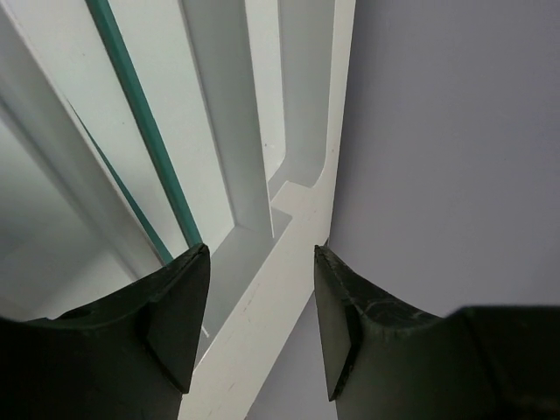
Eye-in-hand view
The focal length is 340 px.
Operator: Is the camera more than 30 centimeters away from pixel (x=248, y=275)? (Y/N)
Robot: N
Operator: Quick one: depth of pixel (x=298, y=17), in cm? Reply in plain English.
Robot: Depth: 20.4 centimeters.
Operator: How much distance lies between pixel (x=248, y=275) and pixel (x=298, y=17), point to point, in cm? Reply in plain English.
Robot: Somewhere around 16.2 centimeters.
Operator: Which is the closer of the two, pixel (x=112, y=14) or pixel (x=233, y=306)? Reply in plain English.
Robot: Pixel (x=112, y=14) is closest.
Operator: Would you say pixel (x=102, y=221) lies more than 20 centimeters from where the camera is? (Y/N)
Robot: N
Operator: Which one is closer to the lens, pixel (x=434, y=100) or pixel (x=227, y=192), in this image? Reply in plain English.
Robot: pixel (x=227, y=192)
Operator: I need the actual distance from pixel (x=233, y=306) to pixel (x=102, y=221), not the on-screen one. (Unit: cm) Reply in plain English.
Robot: My estimate is 10.4 centimeters.
